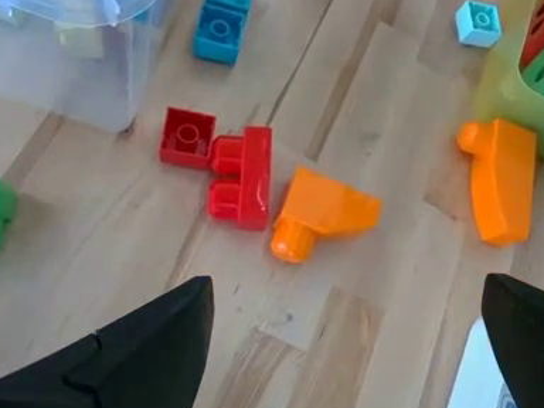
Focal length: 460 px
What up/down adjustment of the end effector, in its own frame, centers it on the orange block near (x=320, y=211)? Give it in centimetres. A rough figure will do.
down 5
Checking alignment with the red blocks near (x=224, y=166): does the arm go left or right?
left
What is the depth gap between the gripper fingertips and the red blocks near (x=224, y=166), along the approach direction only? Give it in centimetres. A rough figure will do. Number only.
20
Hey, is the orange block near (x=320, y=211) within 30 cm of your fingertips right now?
Yes
